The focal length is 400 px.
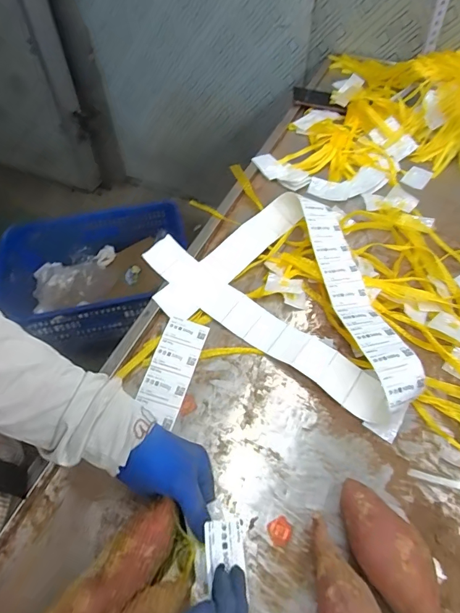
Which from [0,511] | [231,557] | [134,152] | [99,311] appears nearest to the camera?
[231,557]

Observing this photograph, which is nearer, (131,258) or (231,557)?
(231,557)

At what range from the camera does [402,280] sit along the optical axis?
2.015 ft

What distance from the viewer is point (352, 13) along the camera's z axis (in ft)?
3.360

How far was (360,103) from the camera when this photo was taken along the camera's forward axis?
0.854 m

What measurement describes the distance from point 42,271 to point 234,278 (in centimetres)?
106.8

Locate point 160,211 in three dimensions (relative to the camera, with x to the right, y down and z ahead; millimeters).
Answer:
(-261, -371, 1479)

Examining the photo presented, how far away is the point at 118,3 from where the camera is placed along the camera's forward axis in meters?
1.216

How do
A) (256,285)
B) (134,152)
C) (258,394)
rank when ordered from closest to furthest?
(258,394)
(256,285)
(134,152)

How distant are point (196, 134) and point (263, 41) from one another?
1.486 ft

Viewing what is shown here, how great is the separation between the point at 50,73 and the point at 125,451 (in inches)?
57.64

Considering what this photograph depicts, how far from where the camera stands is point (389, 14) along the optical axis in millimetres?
980

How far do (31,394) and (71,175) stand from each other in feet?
4.991

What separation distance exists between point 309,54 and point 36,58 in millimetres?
964

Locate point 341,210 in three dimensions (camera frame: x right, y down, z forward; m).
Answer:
(0.211, -0.187, 0.722)

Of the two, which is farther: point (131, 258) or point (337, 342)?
point (131, 258)

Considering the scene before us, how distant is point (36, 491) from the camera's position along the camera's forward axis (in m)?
0.506

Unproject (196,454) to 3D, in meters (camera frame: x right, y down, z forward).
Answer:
(-0.033, 0.146, 0.455)

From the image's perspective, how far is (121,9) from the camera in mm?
1231

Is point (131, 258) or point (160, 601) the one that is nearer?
point (160, 601)

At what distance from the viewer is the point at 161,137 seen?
5.175 feet

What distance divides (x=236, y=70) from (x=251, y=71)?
59mm

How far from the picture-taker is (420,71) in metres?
0.848
